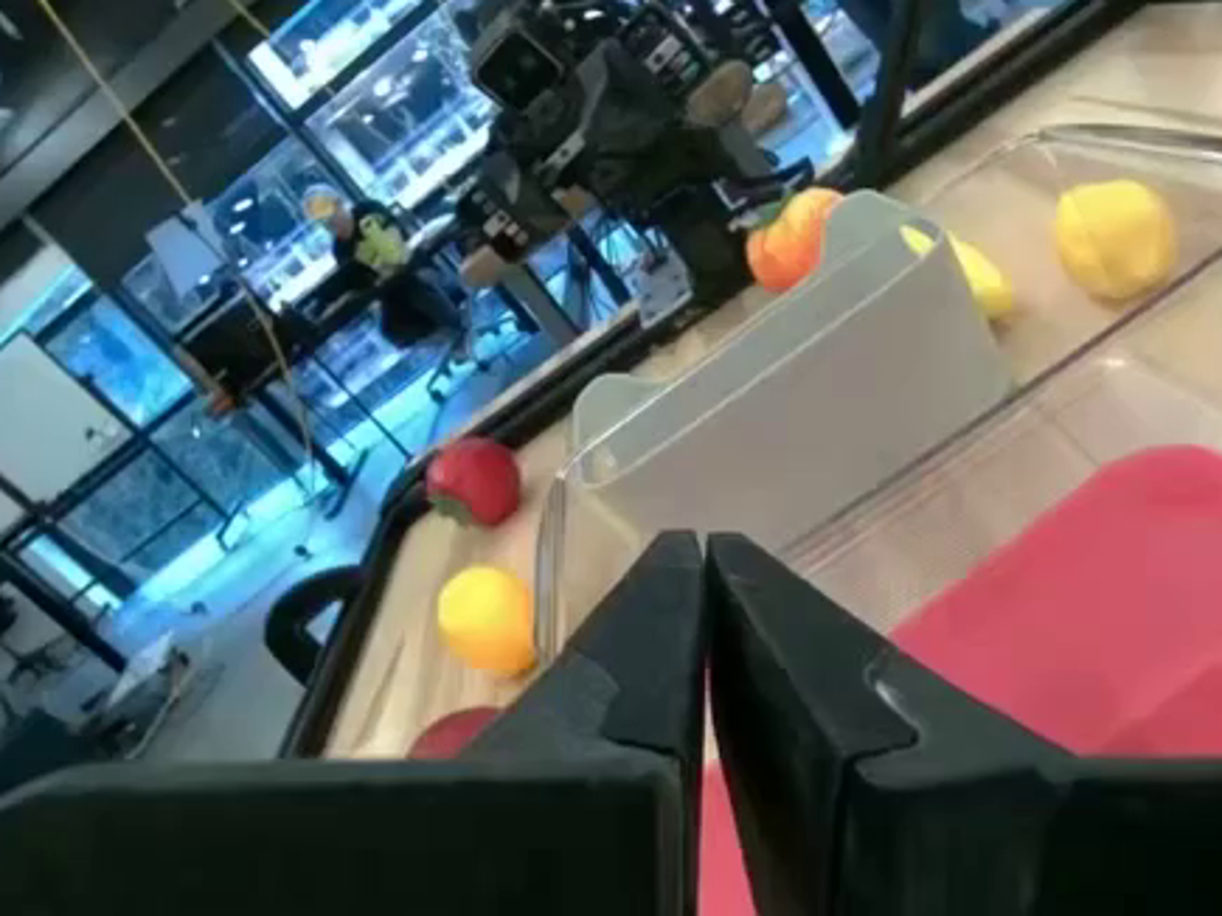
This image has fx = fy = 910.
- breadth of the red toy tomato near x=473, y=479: 0.065 m
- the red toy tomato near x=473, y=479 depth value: 0.660 m
